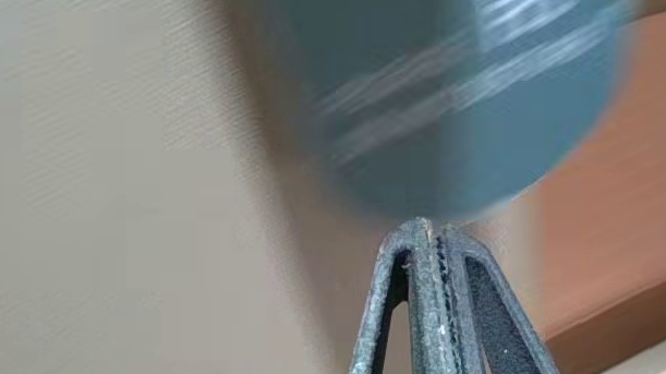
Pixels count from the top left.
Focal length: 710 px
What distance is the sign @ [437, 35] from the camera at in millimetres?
160
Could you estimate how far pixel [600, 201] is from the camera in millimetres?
686
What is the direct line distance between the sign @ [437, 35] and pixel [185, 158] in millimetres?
96
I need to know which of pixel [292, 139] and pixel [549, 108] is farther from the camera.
pixel [292, 139]
